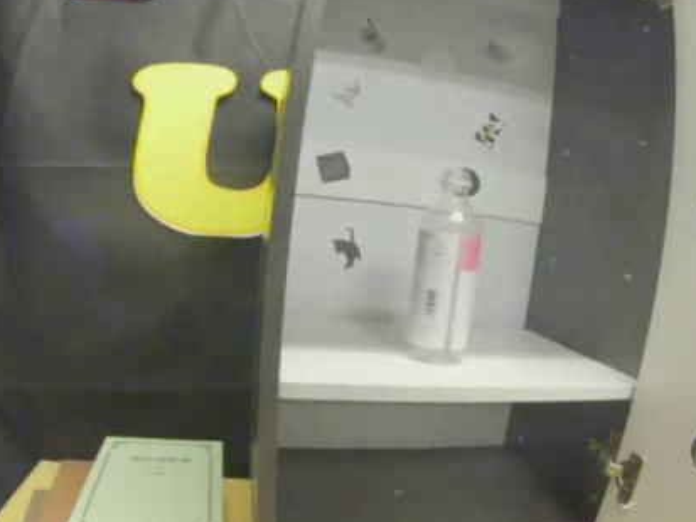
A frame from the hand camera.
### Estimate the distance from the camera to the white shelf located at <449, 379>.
17.3 inches.

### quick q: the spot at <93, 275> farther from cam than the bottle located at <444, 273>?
Yep.

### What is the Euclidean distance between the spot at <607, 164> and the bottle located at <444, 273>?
10.9 inches.

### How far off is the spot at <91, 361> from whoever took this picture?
30.8 inches.

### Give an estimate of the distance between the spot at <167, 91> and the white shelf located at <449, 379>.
27.5 inches.

